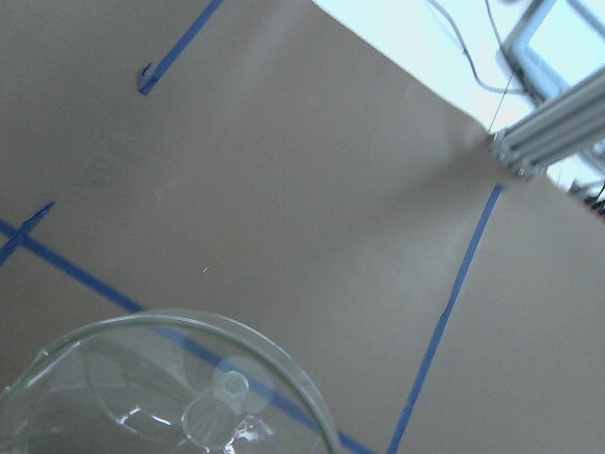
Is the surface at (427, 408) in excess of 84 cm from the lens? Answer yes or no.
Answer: no
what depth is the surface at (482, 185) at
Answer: about 56.1 cm
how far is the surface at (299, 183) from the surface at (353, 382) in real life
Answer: about 20.6 cm
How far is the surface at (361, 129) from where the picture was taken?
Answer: about 53.5 cm
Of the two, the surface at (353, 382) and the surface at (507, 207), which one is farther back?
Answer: the surface at (507, 207)
